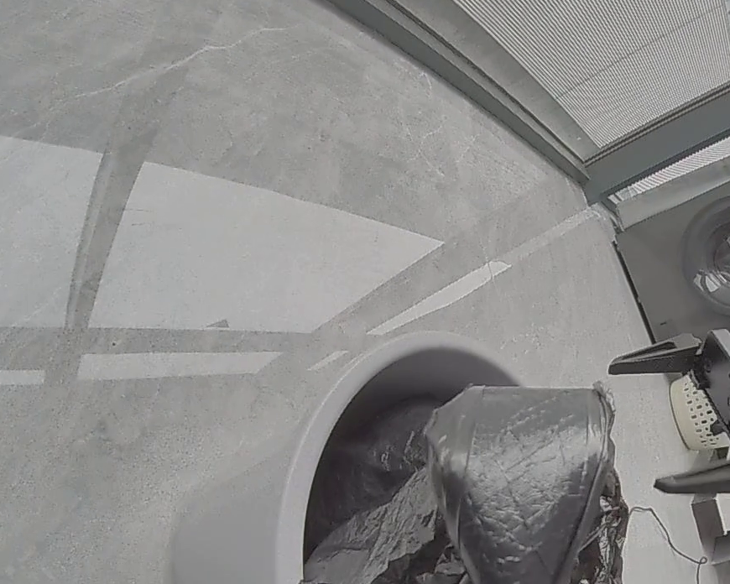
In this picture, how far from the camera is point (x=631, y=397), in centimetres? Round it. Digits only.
105
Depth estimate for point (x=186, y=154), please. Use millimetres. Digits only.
452
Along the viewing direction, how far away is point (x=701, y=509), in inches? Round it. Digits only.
42
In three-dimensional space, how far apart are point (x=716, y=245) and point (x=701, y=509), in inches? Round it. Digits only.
40
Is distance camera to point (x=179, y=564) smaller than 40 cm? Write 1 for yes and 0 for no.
1
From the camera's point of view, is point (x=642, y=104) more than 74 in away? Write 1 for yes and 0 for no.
0
